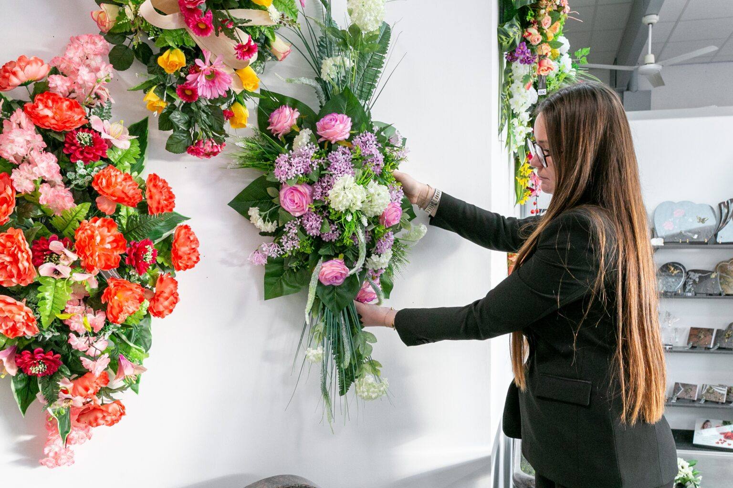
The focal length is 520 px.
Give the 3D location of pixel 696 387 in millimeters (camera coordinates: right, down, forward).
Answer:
(3018, 1311, 4746)

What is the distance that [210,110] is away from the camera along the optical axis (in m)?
1.26

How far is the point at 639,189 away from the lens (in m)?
1.32

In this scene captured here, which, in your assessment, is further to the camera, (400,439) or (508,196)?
(508,196)

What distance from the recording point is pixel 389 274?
1472mm

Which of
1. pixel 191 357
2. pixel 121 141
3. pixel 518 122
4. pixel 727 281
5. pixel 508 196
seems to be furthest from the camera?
pixel 727 281

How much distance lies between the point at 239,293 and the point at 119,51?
68 centimetres

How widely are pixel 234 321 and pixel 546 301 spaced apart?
0.85 metres

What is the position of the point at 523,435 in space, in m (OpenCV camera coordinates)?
(0.44, 0.54, 1.46)

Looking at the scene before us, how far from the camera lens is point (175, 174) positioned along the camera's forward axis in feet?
4.57

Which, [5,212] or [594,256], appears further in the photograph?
[594,256]

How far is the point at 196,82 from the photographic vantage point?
118 centimetres

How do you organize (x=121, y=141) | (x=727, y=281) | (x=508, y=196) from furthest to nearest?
(x=727, y=281)
(x=508, y=196)
(x=121, y=141)

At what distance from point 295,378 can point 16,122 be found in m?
0.95

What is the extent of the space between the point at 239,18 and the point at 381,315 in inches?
32.2

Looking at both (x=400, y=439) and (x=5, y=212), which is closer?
(x=5, y=212)

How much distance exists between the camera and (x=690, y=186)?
4773 millimetres

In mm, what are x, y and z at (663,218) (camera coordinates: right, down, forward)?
(2719, -229, 4750)

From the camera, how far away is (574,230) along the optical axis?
123 centimetres

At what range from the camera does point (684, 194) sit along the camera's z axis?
15.7 ft

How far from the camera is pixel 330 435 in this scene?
1581mm

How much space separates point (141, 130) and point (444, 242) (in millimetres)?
896

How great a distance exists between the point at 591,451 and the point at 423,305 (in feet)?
1.92
